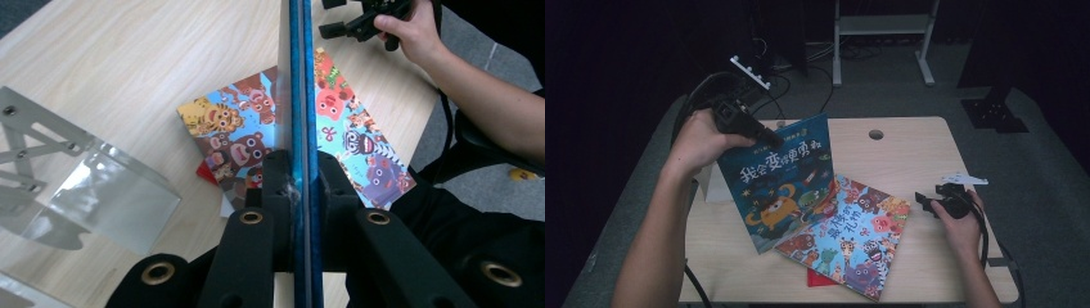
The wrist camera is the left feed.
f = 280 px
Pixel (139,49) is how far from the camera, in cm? 42.0 centimetres
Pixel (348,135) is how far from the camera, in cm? 42.3 centimetres
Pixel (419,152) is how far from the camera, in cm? 131.0 centimetres
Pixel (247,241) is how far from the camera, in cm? 6.3 centimetres
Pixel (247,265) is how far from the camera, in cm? 5.6 centimetres
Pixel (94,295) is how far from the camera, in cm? 32.7 centimetres
